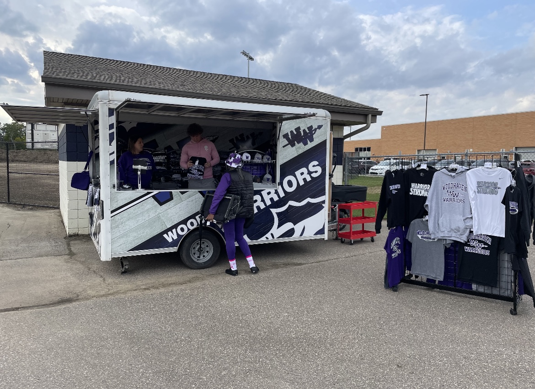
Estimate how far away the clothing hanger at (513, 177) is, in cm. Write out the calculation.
Edges: (512, 169), (513, 186)
True size ≈ 19.6 cm
Size in pixels = √((513 − 512)² + (186 − 169)²) = 17 px
Focal length ≈ 430 px
Distance = focal length × true size / size in pixels = 430 × 19.6 / 17 = 495.8 cm
